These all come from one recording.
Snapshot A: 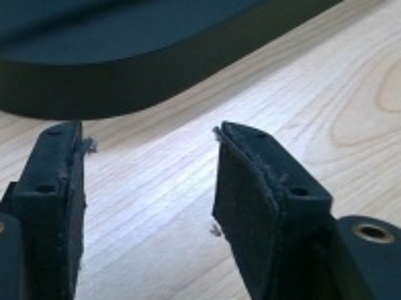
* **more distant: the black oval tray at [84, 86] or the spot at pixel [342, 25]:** The spot at pixel [342, 25]
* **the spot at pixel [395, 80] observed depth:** 208 mm
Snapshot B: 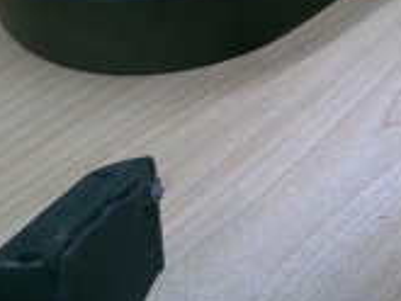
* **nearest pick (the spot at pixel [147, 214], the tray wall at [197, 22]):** The spot at pixel [147, 214]
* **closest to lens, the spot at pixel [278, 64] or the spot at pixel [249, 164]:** The spot at pixel [249, 164]
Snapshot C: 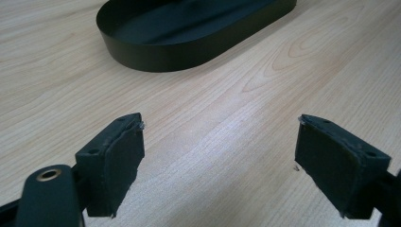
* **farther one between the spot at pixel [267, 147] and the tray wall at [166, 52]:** The tray wall at [166, 52]
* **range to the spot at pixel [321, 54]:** 217 mm
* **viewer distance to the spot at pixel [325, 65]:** 205 mm
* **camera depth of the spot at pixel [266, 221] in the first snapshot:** 81 mm
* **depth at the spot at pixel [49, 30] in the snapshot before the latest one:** 188 mm
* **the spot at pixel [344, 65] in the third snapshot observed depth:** 203 mm
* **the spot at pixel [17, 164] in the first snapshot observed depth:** 157 mm
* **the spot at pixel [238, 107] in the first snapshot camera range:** 188 mm
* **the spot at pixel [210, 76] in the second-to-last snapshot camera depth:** 184 mm
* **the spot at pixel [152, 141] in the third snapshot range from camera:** 154 mm
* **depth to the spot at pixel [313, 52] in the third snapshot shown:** 219 mm
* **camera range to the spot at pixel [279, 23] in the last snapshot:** 261 mm
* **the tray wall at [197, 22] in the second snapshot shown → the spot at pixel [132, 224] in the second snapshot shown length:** 101 mm
